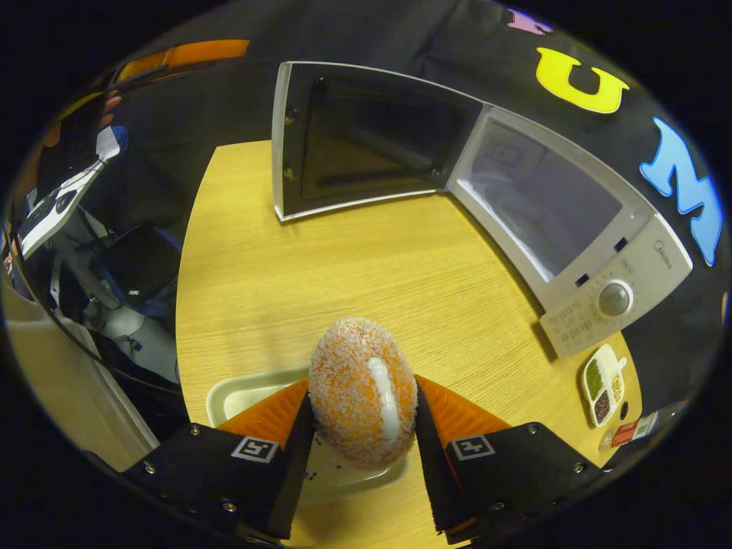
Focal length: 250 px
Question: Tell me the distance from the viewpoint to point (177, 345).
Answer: Point (177, 345) sits 17.6 cm from the camera.

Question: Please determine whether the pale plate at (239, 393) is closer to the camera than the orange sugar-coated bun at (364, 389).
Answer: no

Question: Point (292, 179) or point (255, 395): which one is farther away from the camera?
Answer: Comparing point (292, 179) with point (255, 395), the object at greater depth is point (292, 179).

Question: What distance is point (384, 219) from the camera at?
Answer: Relative to the camera, point (384, 219) sits at a depth of 36.4 cm.

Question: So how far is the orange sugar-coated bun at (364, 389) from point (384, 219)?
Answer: The estimated distance from point (384, 219) to the orange sugar-coated bun at (364, 389) is 30.9 cm.

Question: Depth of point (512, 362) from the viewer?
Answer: Point (512, 362) sits 24.1 cm from the camera.

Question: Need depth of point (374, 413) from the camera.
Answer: The photo places point (374, 413) at a depth of 9.0 cm.

